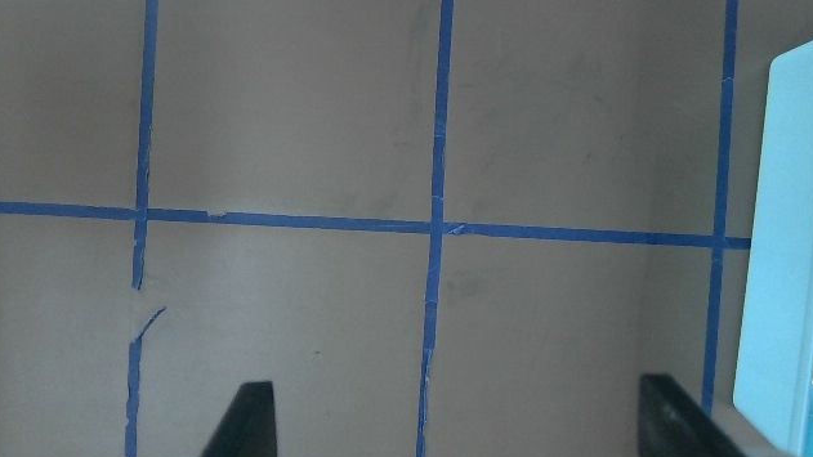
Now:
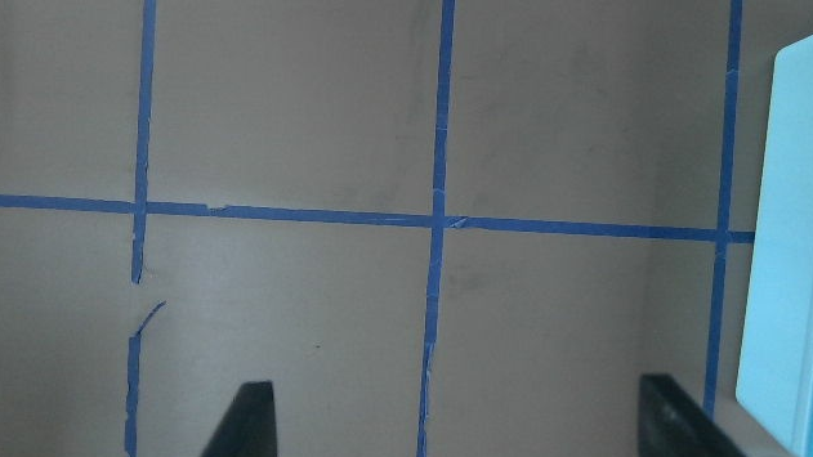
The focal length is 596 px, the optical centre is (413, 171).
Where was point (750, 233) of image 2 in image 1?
[746, 239]
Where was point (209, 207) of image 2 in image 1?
[209, 214]
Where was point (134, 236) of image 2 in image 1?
[135, 242]
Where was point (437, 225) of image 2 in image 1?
[436, 232]
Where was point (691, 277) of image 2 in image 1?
[688, 283]
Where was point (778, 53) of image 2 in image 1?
[773, 61]
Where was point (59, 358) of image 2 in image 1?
[60, 364]
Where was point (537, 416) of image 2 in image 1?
[536, 422]
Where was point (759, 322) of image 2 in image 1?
[755, 328]
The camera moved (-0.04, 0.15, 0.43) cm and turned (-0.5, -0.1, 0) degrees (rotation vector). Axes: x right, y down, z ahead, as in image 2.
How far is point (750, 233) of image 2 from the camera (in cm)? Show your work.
In image 1: (746, 239)
Lens distortion: small
Without the rotation = (746, 239) rotated by (0.5, 0.1, 0) degrees = (747, 234)
Parallax in x = 747 - 750 = -3 px, too small to triangulate
Depth by eye ≈ 50.0 cm
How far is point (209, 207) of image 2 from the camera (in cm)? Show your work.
In image 1: (209, 214)
Lens distortion: small
Without the rotation = (209, 214) rotated by (0.5, 0.1, 0) degrees = (210, 209)
Parallax in y = 209 - 207 = 2 px, too small to triangulate
Depth by eye ≈ 49.4 cm
